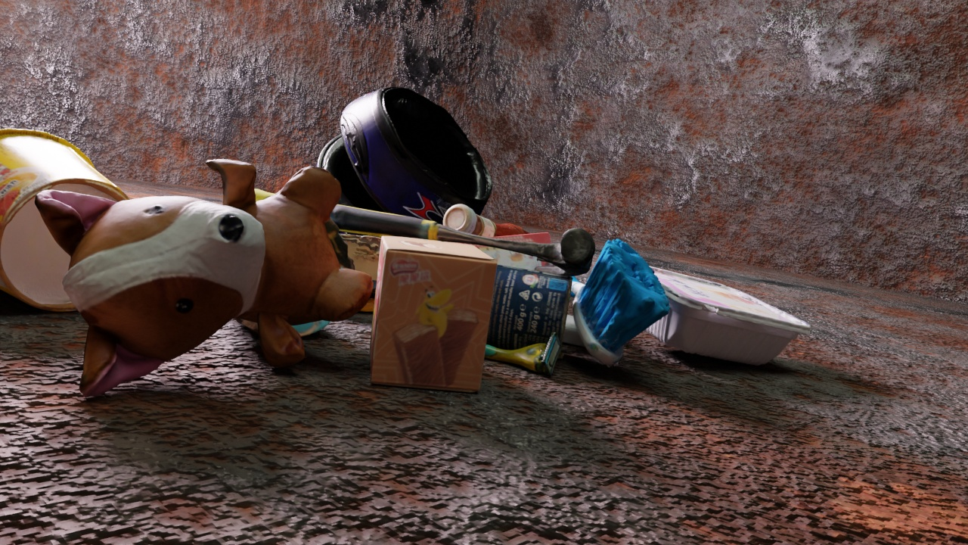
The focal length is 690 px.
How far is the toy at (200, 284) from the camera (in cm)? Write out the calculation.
Endpoints: (86, 333), (372, 282)
Real size ≈ 18.6 cm
Apparent size = √((372 - 86)² + (333 - 282)²) = 291 px
Depth = focal length · real size / apparent size = 690 · 18.6 / 291 = 44.1 cm
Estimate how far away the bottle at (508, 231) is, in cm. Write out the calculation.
Endpoints: (448, 209), (550, 242)
Real size ≈ 12.1 cm
Apparent size = √((550 - 448)² + (242 - 209)²) = 107 px
Depth = focal length · real size / apparent size = 690 · 12.1 / 107 = 78.0 cm
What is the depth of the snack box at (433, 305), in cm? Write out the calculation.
Endpoints: (439, 241), (425, 388)
Real size ≈ 10.9 cm
Apparent size = √((439 - 425)² + (388 - 241)²) = 148 px
Depth = focal length · real size / apparent size = 690 · 10.9 / 148 = 50.8 cm
